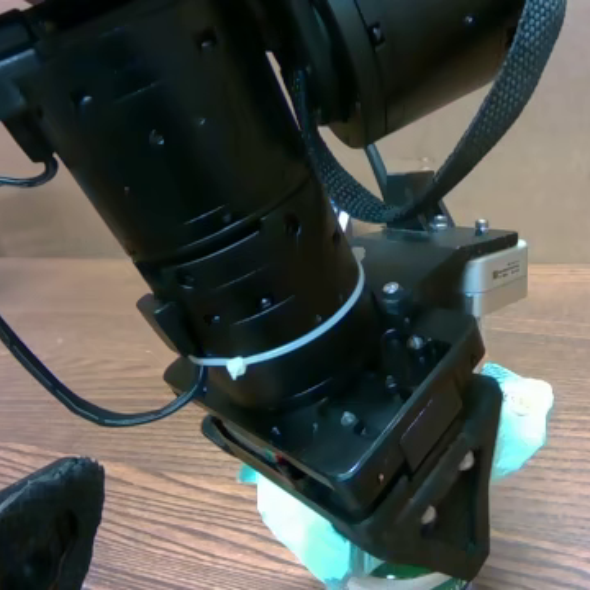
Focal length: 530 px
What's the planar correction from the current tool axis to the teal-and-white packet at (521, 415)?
Move the gripper 6.3 cm right and 5.6 cm down.
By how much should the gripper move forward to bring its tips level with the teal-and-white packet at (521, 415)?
Estimated 9.4 cm.
